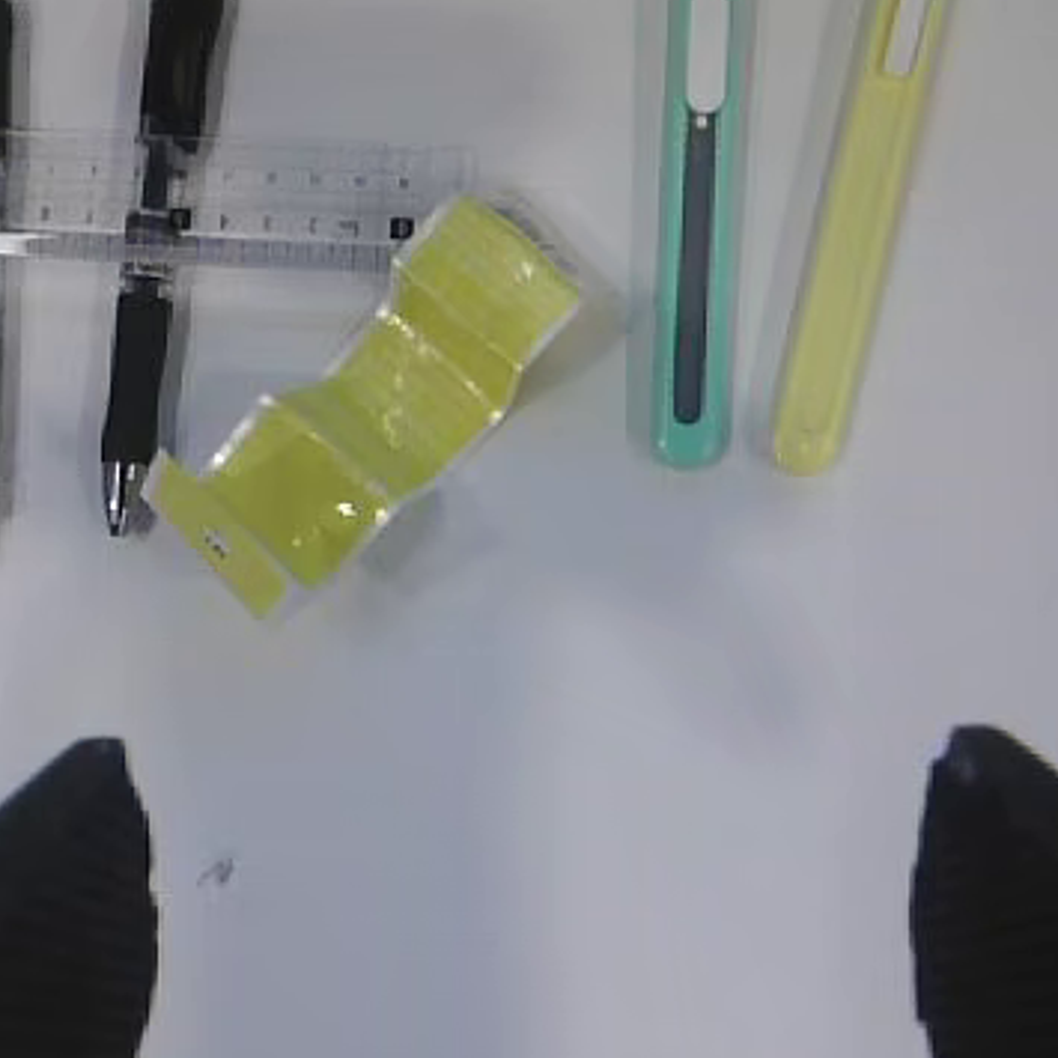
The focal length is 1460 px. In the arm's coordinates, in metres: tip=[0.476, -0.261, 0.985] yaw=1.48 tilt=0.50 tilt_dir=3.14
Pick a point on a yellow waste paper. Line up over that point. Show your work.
Yellow waste paper: at (368, 406)
Where the gripper would land: (544, 646)
Error right in the picture ~ -0.040 m
Error up in the picture ~ 0.054 m
Picture right, in the arm's axes = (cos(yaw), sin(yaw)) = (cos(1.48), sin(1.48)) = (0.091, 0.996)
Picture up, in the arm's axes = (-sin(yaw), cos(yaw)) = (-0.996, 0.091)
Move = error right * picture right + error up * picture up = -0.040 * (0.091, 0.996) + 0.054 * (-0.996, 0.091) = (-0.057, -0.035) m
New position = tip + move = (0.476, -0.261) + (-0.057, -0.035) = (0.419, -0.296) m
Length of the move = sqrt((-0.057)**2 + (-0.035)**2) = 0.067 m
Lined up to begin with (within 0.02 m)? 0.067 >= 0.02, so no
